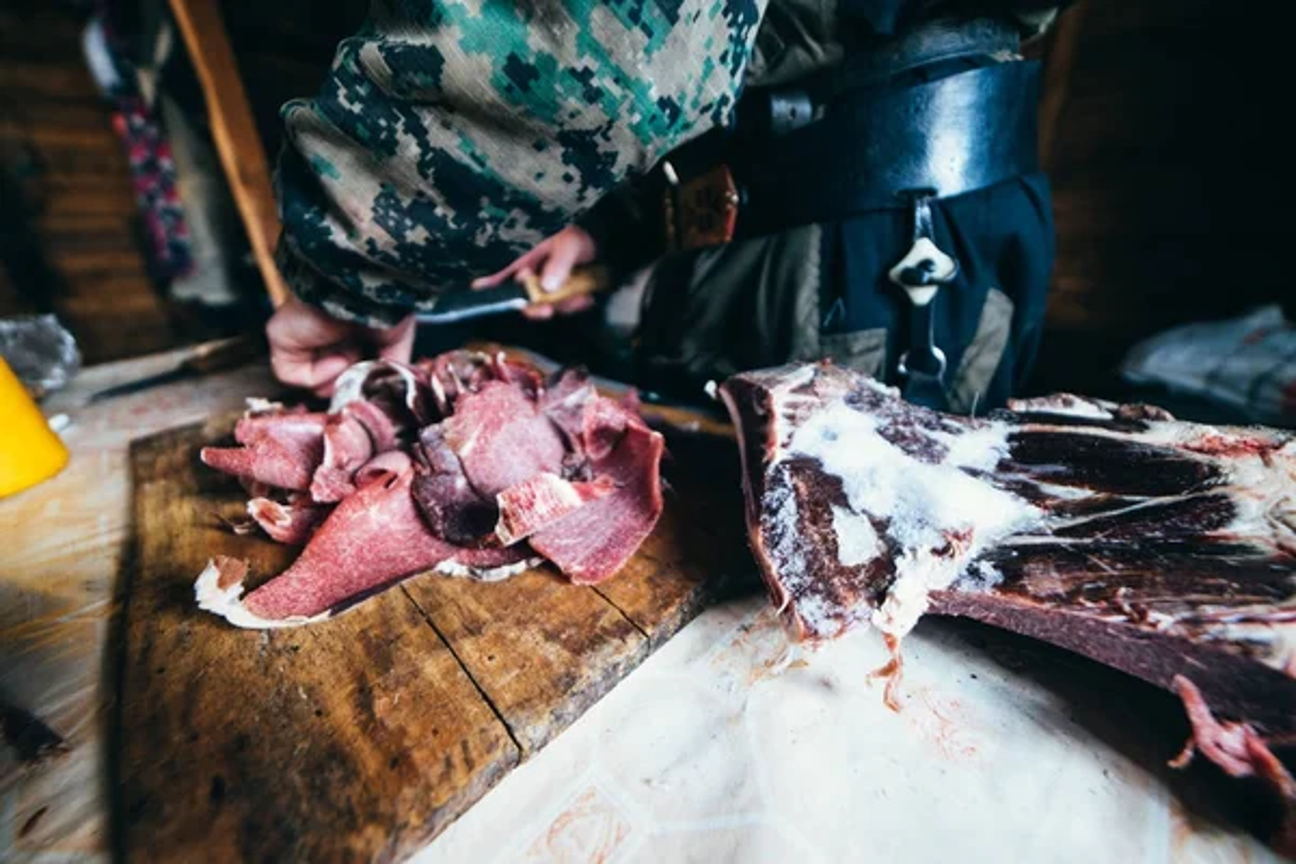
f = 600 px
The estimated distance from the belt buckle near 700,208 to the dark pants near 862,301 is 187mm.
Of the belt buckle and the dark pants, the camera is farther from the belt buckle.
